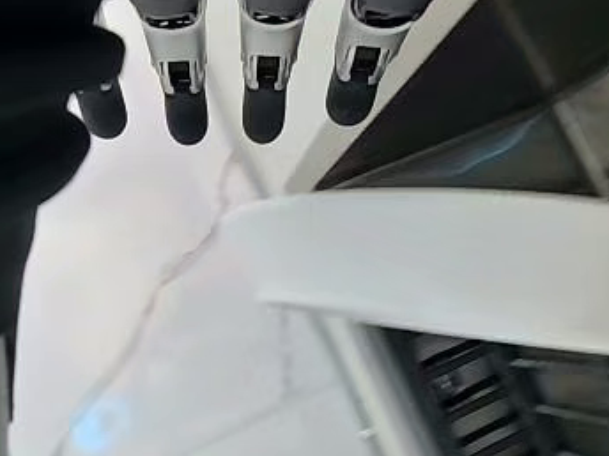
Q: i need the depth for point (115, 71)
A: It's about 69 mm away.
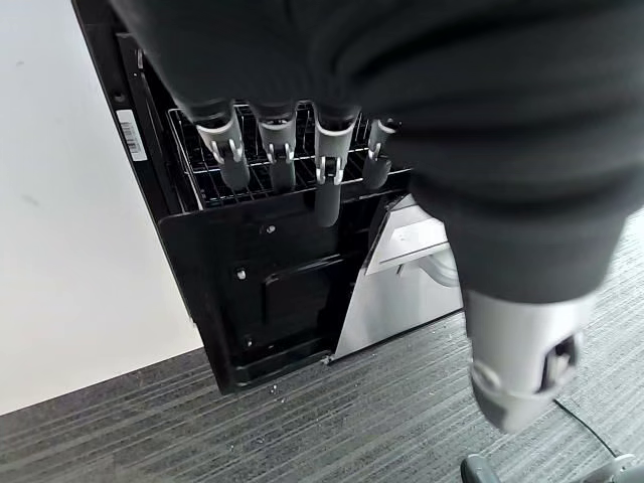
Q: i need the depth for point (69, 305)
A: It's about 503 mm away.
